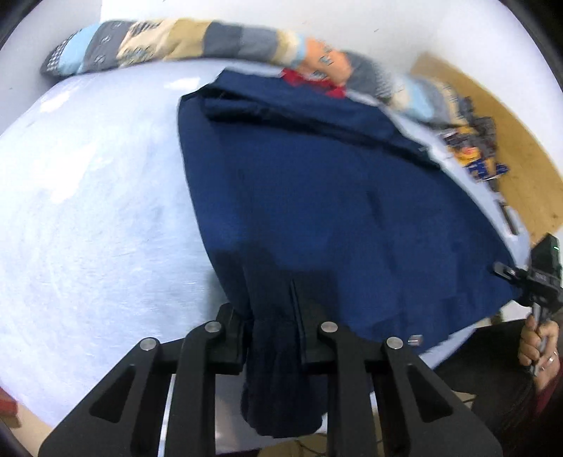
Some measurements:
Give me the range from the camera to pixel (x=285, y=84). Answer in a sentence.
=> The distance between the lens and pixel (x=285, y=84) is 37.8 centimetres.
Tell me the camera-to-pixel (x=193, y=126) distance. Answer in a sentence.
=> Measured from the camera, pixel (x=193, y=126) is 20.7 centimetres away.
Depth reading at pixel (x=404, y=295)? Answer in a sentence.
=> Pixel (x=404, y=295) lies at roughly 16.8 centimetres from the camera.
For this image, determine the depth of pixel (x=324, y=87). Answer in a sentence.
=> The estimated depth of pixel (x=324, y=87) from the camera is 44.5 centimetres.
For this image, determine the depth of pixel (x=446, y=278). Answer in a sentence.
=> The z-distance from the camera to pixel (x=446, y=278) is 19.8 centimetres.
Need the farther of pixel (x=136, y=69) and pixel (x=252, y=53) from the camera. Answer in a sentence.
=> Of pixel (x=136, y=69) and pixel (x=252, y=53), the camera is farther from pixel (x=252, y=53).
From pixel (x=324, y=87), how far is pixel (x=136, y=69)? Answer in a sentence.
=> The distance from pixel (x=324, y=87) to pixel (x=136, y=69) is 52.4 centimetres.
